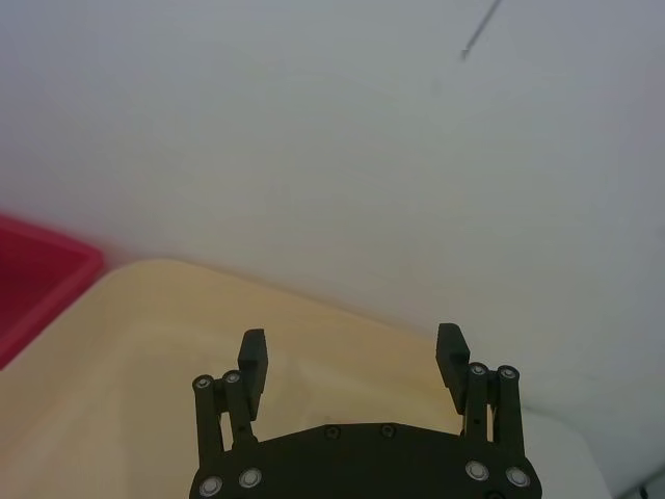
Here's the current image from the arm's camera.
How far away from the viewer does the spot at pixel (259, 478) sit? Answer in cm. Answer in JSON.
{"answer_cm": 10}

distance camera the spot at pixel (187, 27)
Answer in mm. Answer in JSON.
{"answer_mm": 270}

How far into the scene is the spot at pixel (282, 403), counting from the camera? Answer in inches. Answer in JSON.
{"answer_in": 14}

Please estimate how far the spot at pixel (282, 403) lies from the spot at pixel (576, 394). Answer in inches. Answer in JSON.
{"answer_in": 11}

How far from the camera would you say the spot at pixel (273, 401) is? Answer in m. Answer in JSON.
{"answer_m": 0.35}

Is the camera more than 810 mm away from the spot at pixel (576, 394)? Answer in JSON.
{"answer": false}

